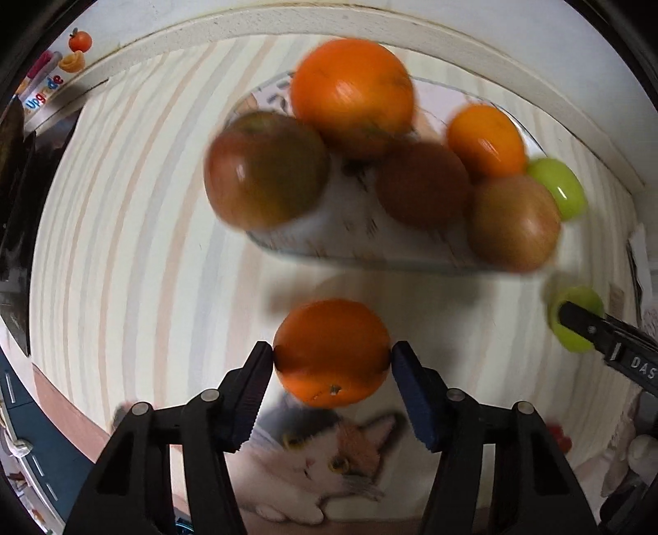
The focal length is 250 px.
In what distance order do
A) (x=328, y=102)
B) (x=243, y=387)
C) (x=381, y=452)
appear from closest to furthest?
(x=243, y=387), (x=328, y=102), (x=381, y=452)

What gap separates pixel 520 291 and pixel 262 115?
21.9cm

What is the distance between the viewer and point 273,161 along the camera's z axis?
0.10 m

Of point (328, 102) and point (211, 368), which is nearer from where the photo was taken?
point (328, 102)

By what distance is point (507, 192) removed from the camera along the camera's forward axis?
0.347 ft

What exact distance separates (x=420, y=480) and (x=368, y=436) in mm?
75

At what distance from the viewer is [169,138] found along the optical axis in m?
0.17

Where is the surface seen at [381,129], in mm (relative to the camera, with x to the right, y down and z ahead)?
(26, -75, 110)

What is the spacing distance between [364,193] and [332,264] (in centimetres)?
5.3

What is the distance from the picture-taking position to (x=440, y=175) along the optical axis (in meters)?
0.11

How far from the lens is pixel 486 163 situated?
0.12m

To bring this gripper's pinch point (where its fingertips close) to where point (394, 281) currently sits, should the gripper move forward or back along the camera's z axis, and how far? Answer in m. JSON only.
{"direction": "forward", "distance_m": 0.034}

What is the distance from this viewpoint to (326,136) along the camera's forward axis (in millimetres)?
117

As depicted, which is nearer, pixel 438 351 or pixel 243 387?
pixel 243 387

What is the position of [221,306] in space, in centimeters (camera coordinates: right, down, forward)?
(-7.5, 1.9, 16.2)

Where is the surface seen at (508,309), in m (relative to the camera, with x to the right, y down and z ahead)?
(0.143, 0.024, 0.165)

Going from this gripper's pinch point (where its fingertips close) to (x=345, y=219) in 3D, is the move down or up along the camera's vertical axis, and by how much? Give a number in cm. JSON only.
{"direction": "up", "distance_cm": 7.3}

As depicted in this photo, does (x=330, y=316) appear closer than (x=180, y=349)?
Yes

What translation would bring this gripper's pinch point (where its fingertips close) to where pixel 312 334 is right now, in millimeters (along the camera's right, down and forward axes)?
(-7, -11, -22)

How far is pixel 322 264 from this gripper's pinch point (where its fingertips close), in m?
0.06

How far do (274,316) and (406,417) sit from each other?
120mm

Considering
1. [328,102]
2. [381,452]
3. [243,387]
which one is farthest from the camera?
[381,452]

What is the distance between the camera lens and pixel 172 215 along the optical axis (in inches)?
6.56

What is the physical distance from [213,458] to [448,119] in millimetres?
249

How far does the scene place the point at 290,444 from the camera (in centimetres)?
15.6

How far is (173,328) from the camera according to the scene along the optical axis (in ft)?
0.53

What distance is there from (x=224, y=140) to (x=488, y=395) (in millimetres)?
243
